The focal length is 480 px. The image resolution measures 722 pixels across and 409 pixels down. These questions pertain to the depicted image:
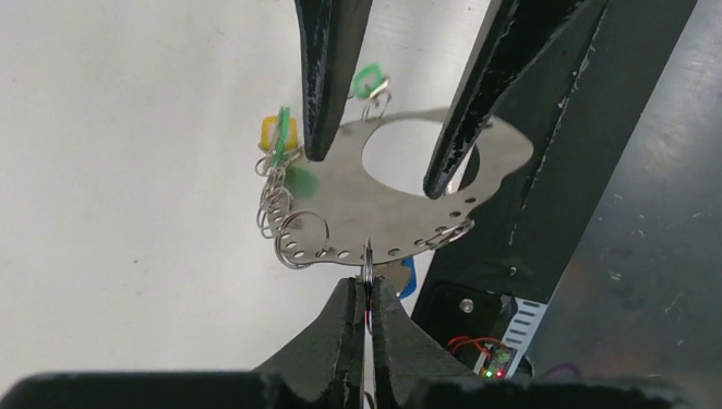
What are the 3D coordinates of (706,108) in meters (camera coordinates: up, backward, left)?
(0.082, -0.395, -0.294)

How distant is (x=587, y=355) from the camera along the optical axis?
0.480 m

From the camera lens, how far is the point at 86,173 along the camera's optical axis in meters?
0.428

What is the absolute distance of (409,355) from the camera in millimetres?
83

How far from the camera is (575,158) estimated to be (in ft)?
1.351

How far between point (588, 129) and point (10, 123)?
0.497m

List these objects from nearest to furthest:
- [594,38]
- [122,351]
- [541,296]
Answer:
[594,38]
[541,296]
[122,351]

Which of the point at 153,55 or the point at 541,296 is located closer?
the point at 153,55

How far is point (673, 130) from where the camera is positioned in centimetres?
40.1

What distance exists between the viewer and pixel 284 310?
46.9cm

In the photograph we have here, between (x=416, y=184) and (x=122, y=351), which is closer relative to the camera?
(x=416, y=184)

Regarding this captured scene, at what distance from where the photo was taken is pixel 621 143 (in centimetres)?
40.6

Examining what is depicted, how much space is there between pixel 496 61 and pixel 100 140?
0.408 m

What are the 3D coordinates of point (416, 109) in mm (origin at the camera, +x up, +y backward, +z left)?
(79, -401, -47)

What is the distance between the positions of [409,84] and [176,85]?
0.193 meters

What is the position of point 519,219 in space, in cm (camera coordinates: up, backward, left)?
(-1.4, -43.1, -14.6)

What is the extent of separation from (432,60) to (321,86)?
0.969ft

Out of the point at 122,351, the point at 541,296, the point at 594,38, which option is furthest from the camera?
the point at 122,351

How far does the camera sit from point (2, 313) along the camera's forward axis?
0.482 m

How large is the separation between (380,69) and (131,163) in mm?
232

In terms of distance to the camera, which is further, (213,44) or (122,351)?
(122,351)

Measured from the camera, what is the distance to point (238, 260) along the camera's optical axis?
452 millimetres

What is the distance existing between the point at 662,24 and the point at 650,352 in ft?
1.054
